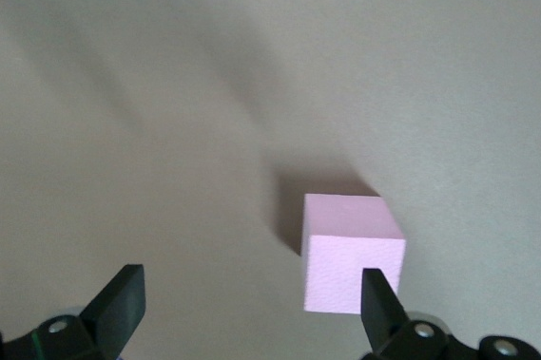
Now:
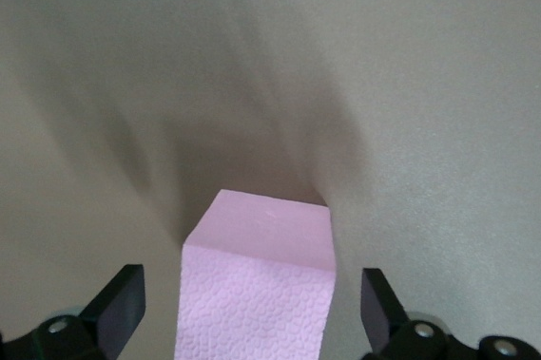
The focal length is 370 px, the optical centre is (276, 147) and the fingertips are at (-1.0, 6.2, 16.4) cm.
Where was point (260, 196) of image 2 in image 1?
[334, 195]
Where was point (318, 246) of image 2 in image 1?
[388, 225]
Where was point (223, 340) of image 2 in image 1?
[337, 290]
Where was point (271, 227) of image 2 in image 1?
[353, 216]
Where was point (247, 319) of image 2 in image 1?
[352, 275]
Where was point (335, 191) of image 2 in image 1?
[384, 186]
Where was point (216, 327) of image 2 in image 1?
[333, 282]
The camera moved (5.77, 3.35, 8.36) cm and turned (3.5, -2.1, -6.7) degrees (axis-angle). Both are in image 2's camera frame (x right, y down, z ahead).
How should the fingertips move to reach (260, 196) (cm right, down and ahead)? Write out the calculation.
In image 1: (334, 195)
Lens distortion: small
Without the rotation = (334, 195) rotated by (-3.5, 2.1, 6.7) degrees = (341, 226)
Parallax in x = 341 - 260 = 81 px
Pixels from centre = 341 - 276 = 65 px
Depth = (focal length * move right - pixels from centre * move ahead) / parallax = (370 * 5.77 - 65 * 8.36) / 81 = (2134.9 - 543.4) / 81 = 1591.5 / 81 = 19.6 cm
Right of the camera = (x - centre x) * depth / focal length = (260 - 276) * 19.6 / 370 = -0.8 cm
Down from the camera = (y - centre y) * depth / focal length = (196 - 147) * 19.6 / 370 = 2.6 cm
From the fingertips = (right, down, depth) - fingertips = (-0.8, 2.6, 19.6) - (-1.0, 6.2, 16.4) = (0.2, -3.6, 3.2) cm
If I closed now, would that point be between the fingertips? no
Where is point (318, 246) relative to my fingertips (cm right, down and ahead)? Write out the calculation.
In image 1: (388, 225)
Lens distortion: small
Without the rotation = (388, 225) rotated by (-3.5, 2.1, 6.7) degrees = (393, 264)
Parallax in x = 393 - 318 = 75 px
Pixels from centre = 393 - 276 = 117 px
Depth = (focal length * move right - pixels from centre * move ahead) / parallax = (370 * 5.77 - 117 * 8.36) / 75 = (2134.9 - 978.12) / 75 = 1156.78 / 75 = 15.4 cm
Right of the camera = (x - centre x) * depth / focal length = (318 - 276) * 15.4 / 370 = 1.7 cm
Down from the camera = (y - centre y) * depth / focal length = (246 - 147) * 15.4 / 370 = 4.1 cm
From the fingertips = (right, down, depth) - fingertips = (1.7, 4.1, 15.4) - (-1.0, 6.2, 16.4) = (2.7, -2.1, -1.0) cm
If I closed now, would that point be between the fingertips? no
